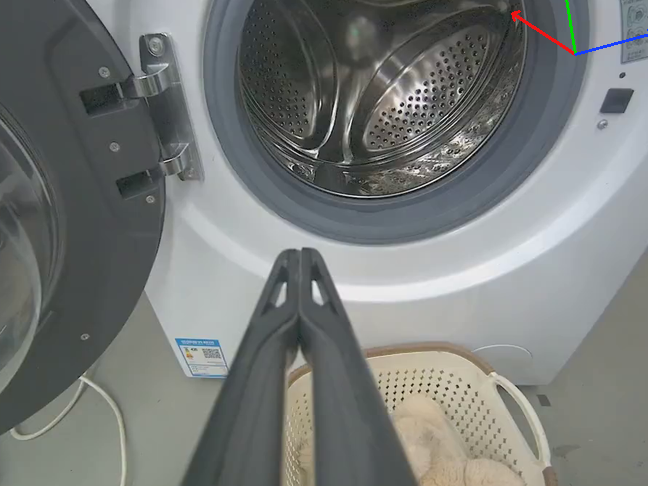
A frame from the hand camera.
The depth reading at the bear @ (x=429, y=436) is 45.3 centimeters.
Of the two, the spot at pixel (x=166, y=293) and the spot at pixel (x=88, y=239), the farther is the spot at pixel (x=166, y=293).
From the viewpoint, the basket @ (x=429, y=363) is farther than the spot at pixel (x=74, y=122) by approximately 26.9 centimeters.
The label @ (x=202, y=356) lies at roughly 56.6 centimeters from the camera.
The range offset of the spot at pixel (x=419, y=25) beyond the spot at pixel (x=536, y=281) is 18.3 centimeters.
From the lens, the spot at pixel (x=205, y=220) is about 41.3 centimeters away.
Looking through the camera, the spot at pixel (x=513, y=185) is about 37.7 centimeters away.
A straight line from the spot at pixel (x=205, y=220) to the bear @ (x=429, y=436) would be 38.9 centimeters long.
